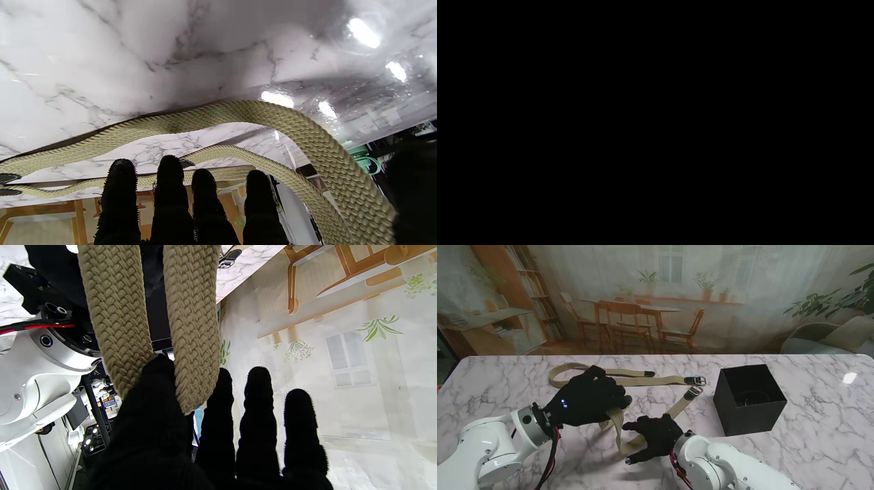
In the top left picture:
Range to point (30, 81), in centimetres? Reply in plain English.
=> From where the picture was taken, point (30, 81) is about 10.0cm away.
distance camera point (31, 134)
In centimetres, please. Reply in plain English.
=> From the lens, point (31, 134) is about 14.4cm away.
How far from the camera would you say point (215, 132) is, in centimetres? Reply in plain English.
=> The distance between the lens and point (215, 132) is 23.0cm.
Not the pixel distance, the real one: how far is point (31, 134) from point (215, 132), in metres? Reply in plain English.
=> The straight-line distance between point (31, 134) and point (215, 132) is 0.168m.
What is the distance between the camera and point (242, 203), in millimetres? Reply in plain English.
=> From the viewpoint of this photo, point (242, 203) is 1020mm away.
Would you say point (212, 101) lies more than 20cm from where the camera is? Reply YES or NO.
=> NO
